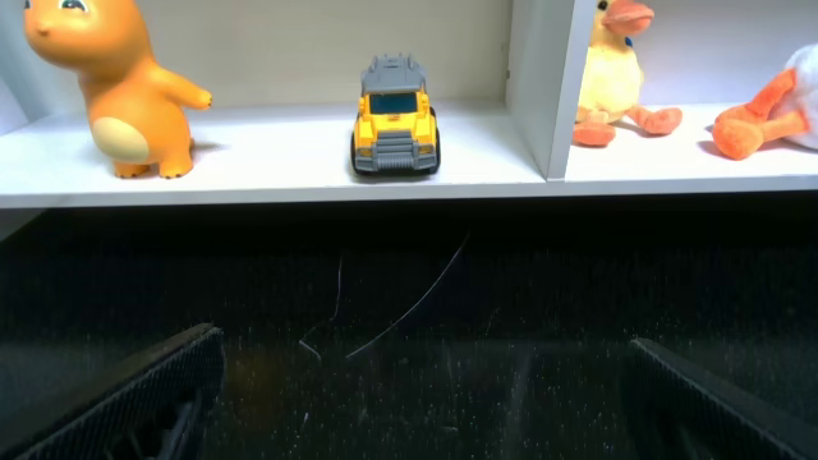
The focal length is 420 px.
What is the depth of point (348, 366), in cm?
27.9
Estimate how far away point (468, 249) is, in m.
0.381
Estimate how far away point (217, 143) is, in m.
0.377
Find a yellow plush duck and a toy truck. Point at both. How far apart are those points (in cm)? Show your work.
Yellow plush duck: pixel (611, 78), depth ≈ 32.8 cm
Toy truck: pixel (396, 136), depth ≈ 27.4 cm
Difference in the image plane ≈ 18.1 cm
Depth difference = 32.8 - 27.4 = 5.4 cm
Total distance = √(difference in the image plane² + depth difference²) = √(18.1² + 5.4²) = 18.9 cm
